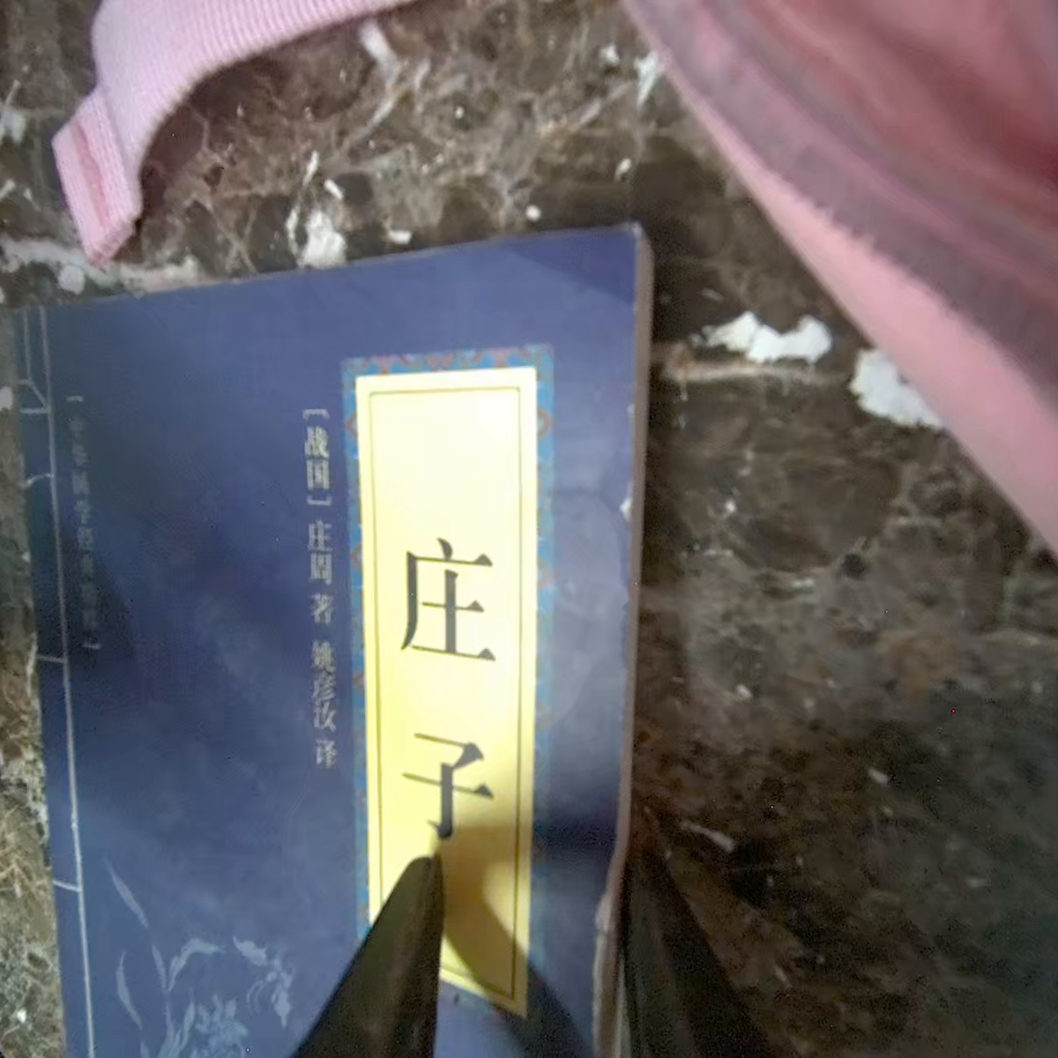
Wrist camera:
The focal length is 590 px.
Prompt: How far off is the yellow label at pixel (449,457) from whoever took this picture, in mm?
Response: Around 86 millimetres.

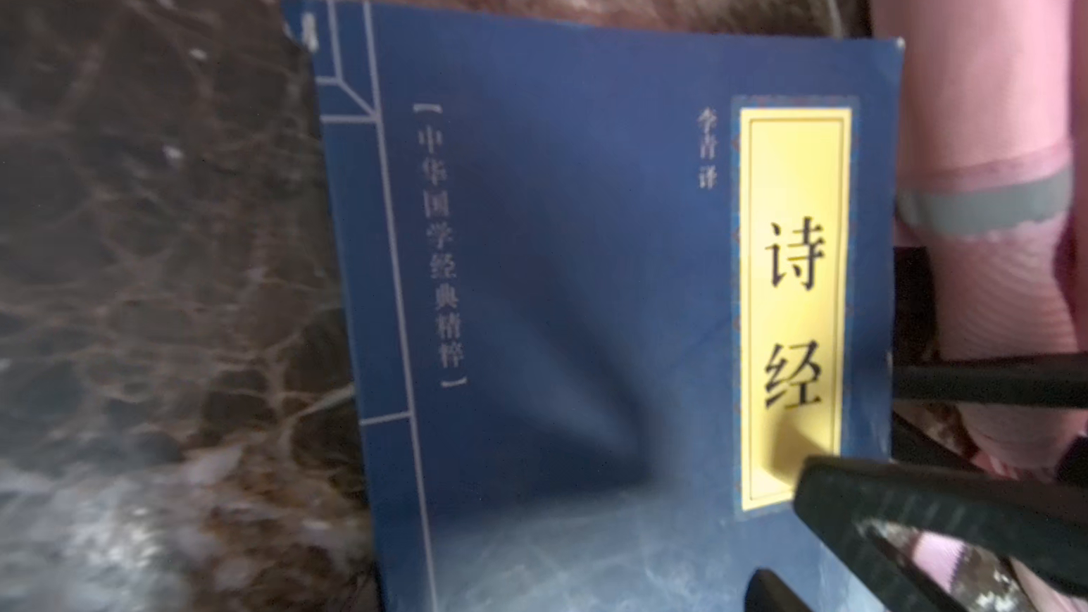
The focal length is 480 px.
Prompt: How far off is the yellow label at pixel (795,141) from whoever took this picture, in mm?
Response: Around 110 millimetres.

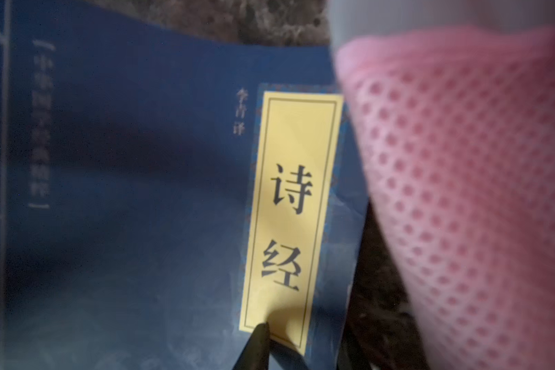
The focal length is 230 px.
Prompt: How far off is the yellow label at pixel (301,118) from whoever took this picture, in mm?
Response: Around 80 millimetres.

